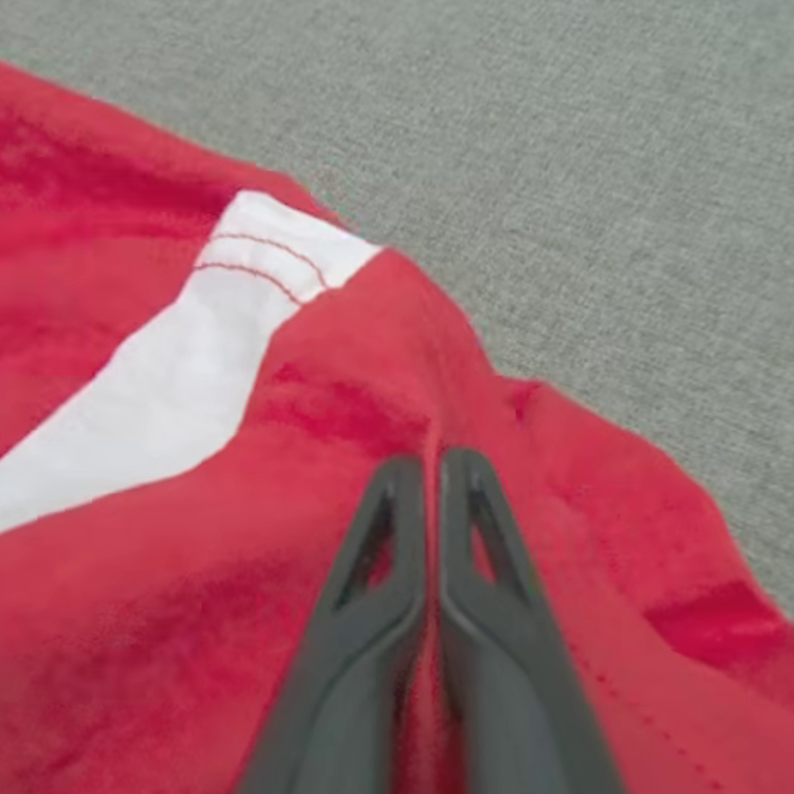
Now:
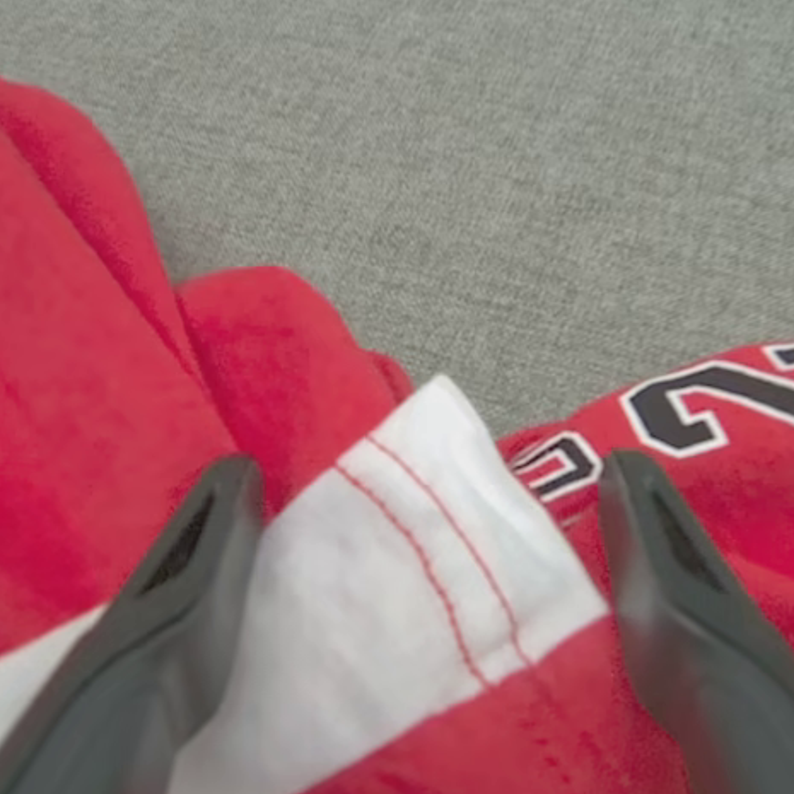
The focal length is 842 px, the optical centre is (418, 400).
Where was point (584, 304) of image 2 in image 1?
out of view
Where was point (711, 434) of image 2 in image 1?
moved
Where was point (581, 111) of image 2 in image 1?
out of view
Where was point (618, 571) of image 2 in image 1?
on the gripper
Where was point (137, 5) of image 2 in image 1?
[366, 178]
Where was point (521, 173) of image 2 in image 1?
[757, 425]
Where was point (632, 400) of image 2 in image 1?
moved
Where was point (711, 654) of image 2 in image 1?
on the gripper
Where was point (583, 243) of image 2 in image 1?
out of view
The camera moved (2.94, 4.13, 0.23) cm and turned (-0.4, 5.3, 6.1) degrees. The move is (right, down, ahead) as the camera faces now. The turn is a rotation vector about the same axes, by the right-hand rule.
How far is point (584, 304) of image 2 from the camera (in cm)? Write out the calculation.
Match in image 1: out of view, so can't triangulate
Depth by eye ≈ 14.5 cm
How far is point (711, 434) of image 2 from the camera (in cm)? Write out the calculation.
Match in image 1: it moved, so can't triangulate
Depth by eye ≈ 10.7 cm
